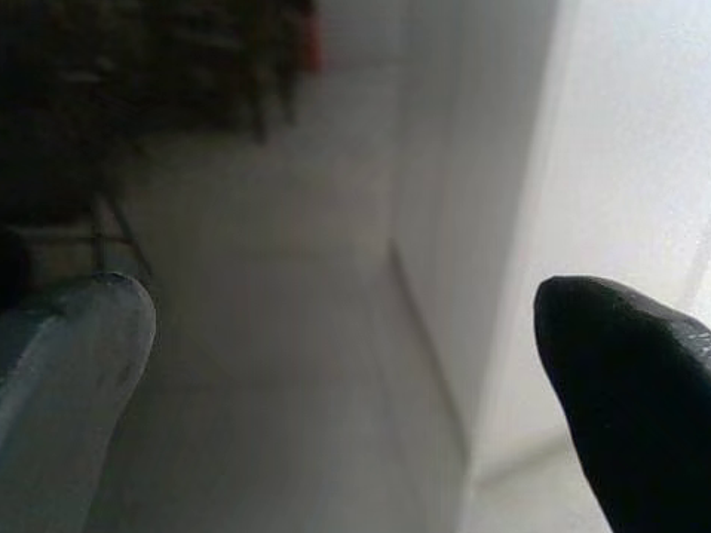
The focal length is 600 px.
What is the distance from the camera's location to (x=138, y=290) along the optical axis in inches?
3.86

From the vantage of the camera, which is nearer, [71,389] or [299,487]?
[71,389]

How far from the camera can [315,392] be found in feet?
2.908

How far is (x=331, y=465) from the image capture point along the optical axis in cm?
85.4

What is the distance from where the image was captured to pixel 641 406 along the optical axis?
75 millimetres

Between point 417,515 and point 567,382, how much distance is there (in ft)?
2.675

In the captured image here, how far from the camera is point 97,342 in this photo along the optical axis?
0.259 ft

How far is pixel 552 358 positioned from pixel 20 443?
0.077m

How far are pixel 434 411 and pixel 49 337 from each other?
2.816 feet

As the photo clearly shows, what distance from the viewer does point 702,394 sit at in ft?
0.218

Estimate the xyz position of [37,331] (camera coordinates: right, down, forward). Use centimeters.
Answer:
(-3.7, 0.8, 6.8)

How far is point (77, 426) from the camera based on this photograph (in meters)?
0.073

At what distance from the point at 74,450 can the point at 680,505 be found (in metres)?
0.070

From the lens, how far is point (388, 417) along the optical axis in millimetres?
884

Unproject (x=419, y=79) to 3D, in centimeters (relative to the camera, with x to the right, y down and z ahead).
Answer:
(9.4, -27.6, 88.5)

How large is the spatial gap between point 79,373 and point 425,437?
2.772ft

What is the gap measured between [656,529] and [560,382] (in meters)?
0.028

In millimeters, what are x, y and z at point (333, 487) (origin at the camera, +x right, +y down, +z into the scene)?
(-32, 308, 844)

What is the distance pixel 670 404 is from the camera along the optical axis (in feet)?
0.231
